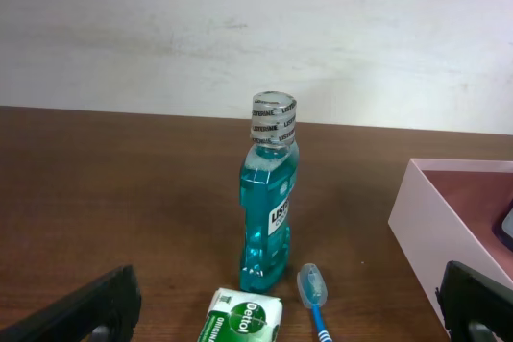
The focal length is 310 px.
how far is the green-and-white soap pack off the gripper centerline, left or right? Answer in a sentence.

Relative to the jaws, the side-to-side position of the green-and-white soap pack is 3.5 cm left.

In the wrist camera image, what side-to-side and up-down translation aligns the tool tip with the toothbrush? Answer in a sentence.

In the plane perpendicular to the gripper's axis, the tool must move to align with the toothbrush by 1.5 cm right and 13.8 cm down.

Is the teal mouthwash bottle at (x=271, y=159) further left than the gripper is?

yep

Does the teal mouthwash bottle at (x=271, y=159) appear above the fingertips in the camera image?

Yep.

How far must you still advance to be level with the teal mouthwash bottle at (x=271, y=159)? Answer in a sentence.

The forward distance from the fingertips along the gripper's pointing direction to the teal mouthwash bottle at (x=271, y=159) is 13.3 cm.

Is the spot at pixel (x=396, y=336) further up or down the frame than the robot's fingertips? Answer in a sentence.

In the frame, the spot at pixel (x=396, y=336) appears further down.

